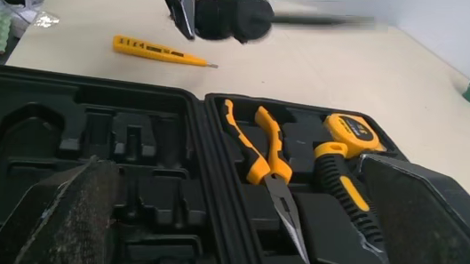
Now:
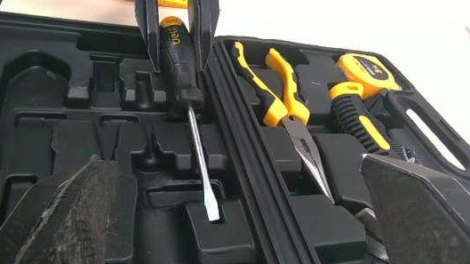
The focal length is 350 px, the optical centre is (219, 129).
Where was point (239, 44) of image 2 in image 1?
[229, 102]
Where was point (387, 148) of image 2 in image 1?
[366, 209]
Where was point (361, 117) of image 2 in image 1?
[342, 177]
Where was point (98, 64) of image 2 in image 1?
[93, 116]
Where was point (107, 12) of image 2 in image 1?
[108, 67]
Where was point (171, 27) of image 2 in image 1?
moved
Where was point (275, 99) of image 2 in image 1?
[259, 156]
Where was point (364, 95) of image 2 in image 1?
[348, 155]
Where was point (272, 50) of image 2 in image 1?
[261, 108]
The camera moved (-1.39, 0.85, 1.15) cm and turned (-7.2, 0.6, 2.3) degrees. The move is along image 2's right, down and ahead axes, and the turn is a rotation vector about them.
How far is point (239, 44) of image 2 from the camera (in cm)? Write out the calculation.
In image 1: (229, 102)
Lens distortion: small
Corrected for the turn = (229, 102) rotated by (7.2, -0.6, -2.3) degrees = (223, 57)
Parallax in x = 223 - 239 = -16 px
Pixels from centre = 223 - 219 = 4 px
Depth = (focal length * move right - pixels from centre * move ahead) / parallax = (350 * (-1.39) - 4 * 1.15) / (-16) = (-486.5 - 4.6) / (-16) = -491.1 / (-16) = 30.7 cm
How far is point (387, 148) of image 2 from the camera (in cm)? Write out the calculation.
In image 1: (366, 209)
Lens distortion: small
Corrected for the turn = (366, 209) rotated by (7.2, -0.6, -2.3) degrees = (361, 158)
Parallax in x = 361 - 387 = -26 px
Pixels from centre = 361 - 219 = 142 px
Depth = (focal length * move right - pixels from centre * move ahead) / parallax = (350 * (-1.39) - 142 * 1.15) / (-26) = (-486.5 - 163.3) / (-26) = -649.8 / (-26) = 25.0 cm
